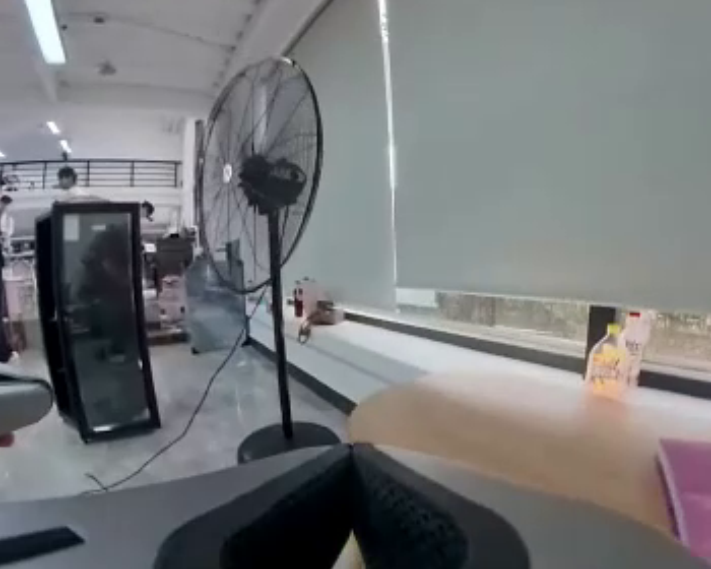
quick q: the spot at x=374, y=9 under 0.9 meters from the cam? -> no
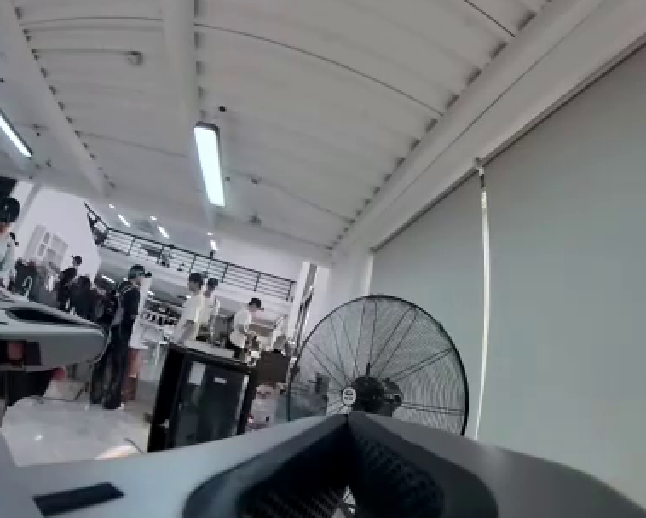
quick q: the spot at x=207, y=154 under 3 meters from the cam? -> yes
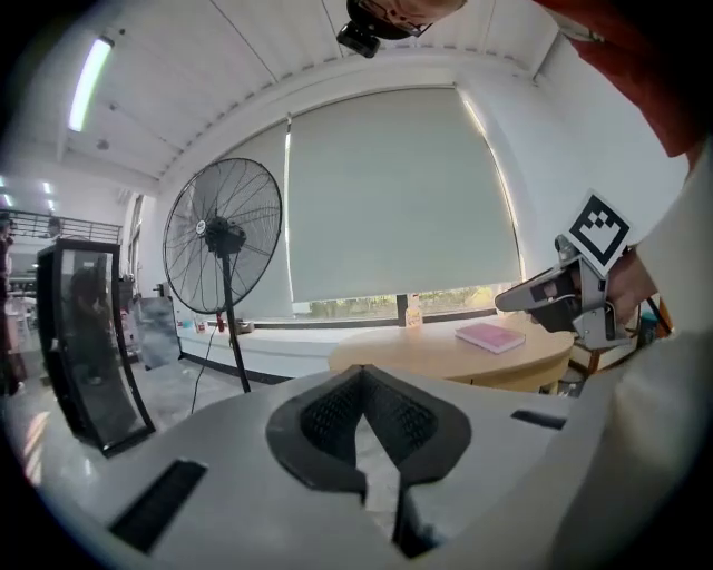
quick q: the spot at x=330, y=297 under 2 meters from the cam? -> yes
